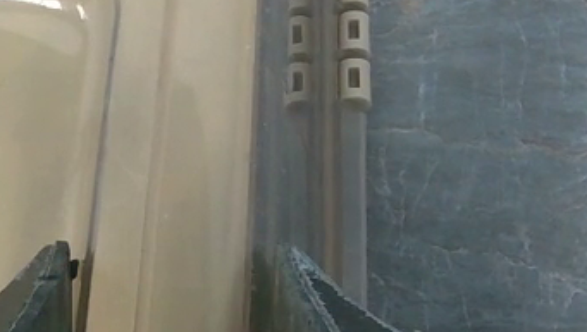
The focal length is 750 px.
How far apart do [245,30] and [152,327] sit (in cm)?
6.6

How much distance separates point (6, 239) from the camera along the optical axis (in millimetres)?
176

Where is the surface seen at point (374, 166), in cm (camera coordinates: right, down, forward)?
(3.7, 0.0, 36.6)

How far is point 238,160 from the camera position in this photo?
5.90 inches

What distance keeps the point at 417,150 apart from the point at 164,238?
0.772 ft

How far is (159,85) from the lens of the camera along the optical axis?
162 millimetres

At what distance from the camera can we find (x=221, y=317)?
0.14 metres

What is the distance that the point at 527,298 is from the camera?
0.33 metres

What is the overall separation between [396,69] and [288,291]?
0.909 feet

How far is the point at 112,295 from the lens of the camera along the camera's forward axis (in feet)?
0.47

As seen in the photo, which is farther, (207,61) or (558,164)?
(558,164)

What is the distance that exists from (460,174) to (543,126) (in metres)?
0.04

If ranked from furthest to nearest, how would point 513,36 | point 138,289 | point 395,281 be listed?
point 513,36 → point 395,281 → point 138,289

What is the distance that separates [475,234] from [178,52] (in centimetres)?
21.5

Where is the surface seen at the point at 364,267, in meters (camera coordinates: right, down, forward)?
(0.030, 0.046, 0.340)

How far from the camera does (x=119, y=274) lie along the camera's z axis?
146mm

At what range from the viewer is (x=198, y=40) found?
165mm

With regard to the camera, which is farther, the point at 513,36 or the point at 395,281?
the point at 513,36

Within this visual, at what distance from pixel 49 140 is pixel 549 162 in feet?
0.80

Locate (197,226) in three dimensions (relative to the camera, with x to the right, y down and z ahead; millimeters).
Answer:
(-19, 12, 146)

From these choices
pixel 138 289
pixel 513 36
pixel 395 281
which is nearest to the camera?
pixel 138 289

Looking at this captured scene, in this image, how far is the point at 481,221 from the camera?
347 mm

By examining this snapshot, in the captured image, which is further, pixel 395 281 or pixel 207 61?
pixel 395 281
